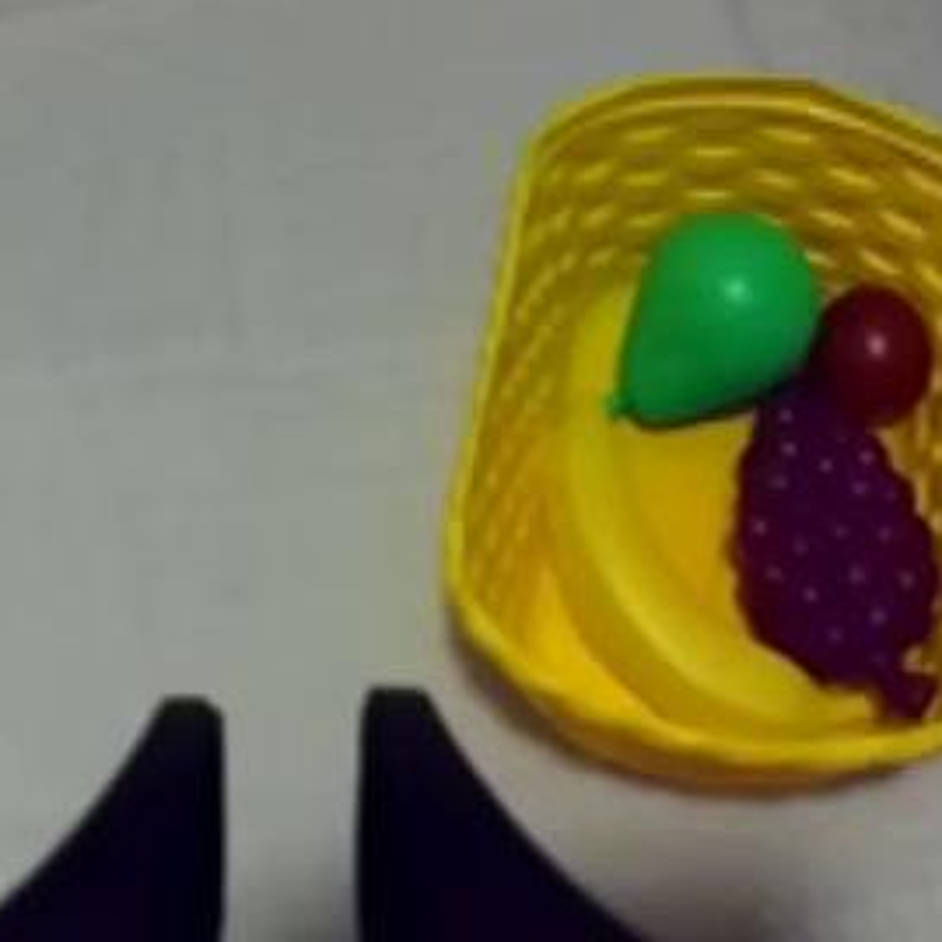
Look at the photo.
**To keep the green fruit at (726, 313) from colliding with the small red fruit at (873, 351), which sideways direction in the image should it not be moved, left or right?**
Right

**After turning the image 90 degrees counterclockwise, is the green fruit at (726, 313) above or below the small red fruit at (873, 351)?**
Below

